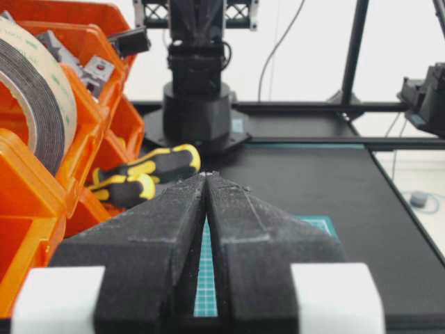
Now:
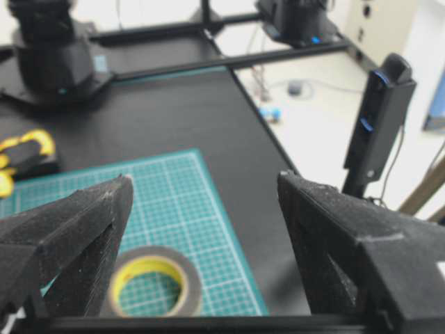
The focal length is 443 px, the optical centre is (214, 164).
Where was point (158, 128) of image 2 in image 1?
[288, 191]
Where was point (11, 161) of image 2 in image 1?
[156, 170]
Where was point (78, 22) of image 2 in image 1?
[225, 85]
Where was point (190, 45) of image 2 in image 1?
[326, 124]
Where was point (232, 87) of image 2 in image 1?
[370, 165]
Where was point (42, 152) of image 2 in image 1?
[192, 163]
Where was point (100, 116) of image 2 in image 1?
[230, 171]
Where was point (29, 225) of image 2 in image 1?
on the gripper
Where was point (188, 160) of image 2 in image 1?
[317, 225]
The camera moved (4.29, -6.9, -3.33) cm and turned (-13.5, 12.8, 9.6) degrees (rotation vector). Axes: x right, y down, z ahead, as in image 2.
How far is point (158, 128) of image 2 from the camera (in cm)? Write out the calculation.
Match in image 1: (288, 191)
Lens distortion: small
Corrected for the turn = (288, 191) rotated by (13.5, -12.8, -9.6) degrees = (183, 82)
Shift in y = 82 - 128 = -46 px
Pixels from centre = 82 - 164 = -82 px
Depth = (focal length · move down - pixels from centre · move ahead) / shift = (443 · (-6.9) - (-82) · (-3.33)) / (-46) = (-3056.7 - 273.06) / (-46) = -3329.76 / (-46) = 72.4 cm
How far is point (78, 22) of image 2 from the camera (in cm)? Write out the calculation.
Match in image 1: (225, 85)
Lens distortion: small
Corrected for the turn = (225, 85) rotated by (13.5, -12.8, -9.6) degrees = (98, -25)
Shift in y = -25 - 22 = -47 px
Pixels from centre = -25 - 164 = -189 px
Depth = (focal length · move down - pixels from centre · move ahead) / shift = (443 · (-6.9) - (-189) · (-3.33)) / (-47) = (-3056.7 - 629.37) / (-47) = -3686.07 / (-47) = 78.4 cm
